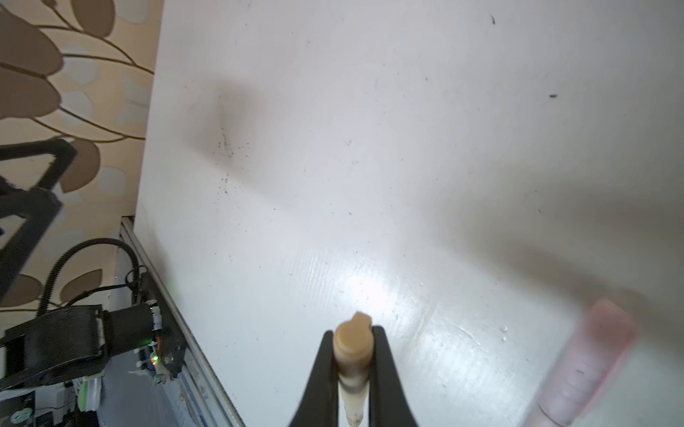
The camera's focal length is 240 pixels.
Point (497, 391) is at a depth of 135 millimetres.
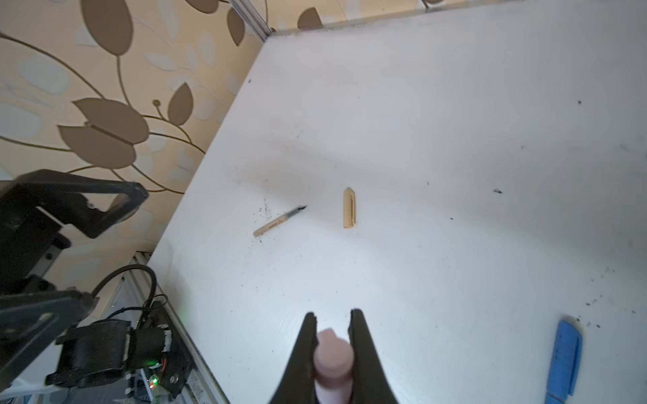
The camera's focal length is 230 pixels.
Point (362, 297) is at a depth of 306 millimetres.
